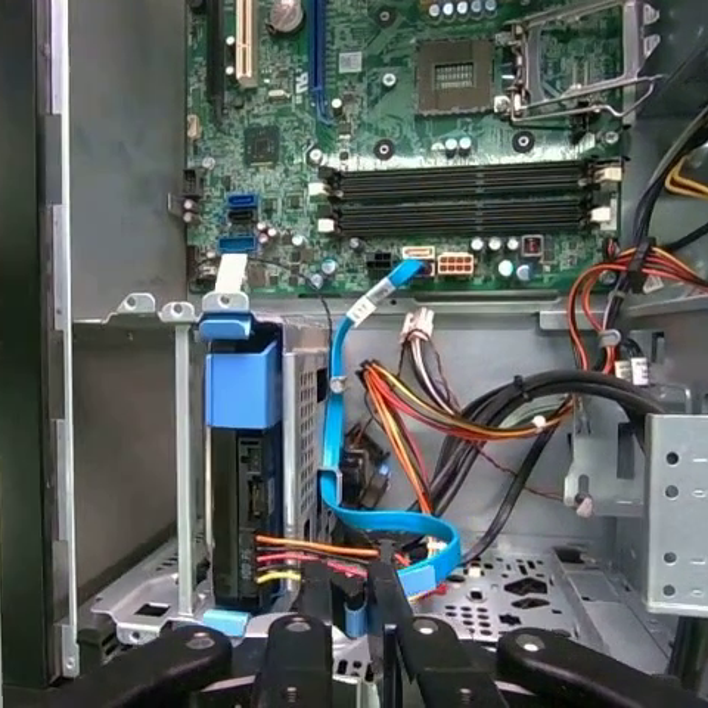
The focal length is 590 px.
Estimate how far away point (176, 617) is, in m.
0.216
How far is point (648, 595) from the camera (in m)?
0.175
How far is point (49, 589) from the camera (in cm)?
20.9
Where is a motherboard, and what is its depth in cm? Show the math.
Pixel: (360, 139)
Edge pixels: (188, 148), (623, 148)
Span in pixels = 623 - 188 = 435 px
Physical span ≈ 24.3 cm
Depth = focal length · physical span / span in pixels = 590 · 24.3 / 435 = 33.0 cm
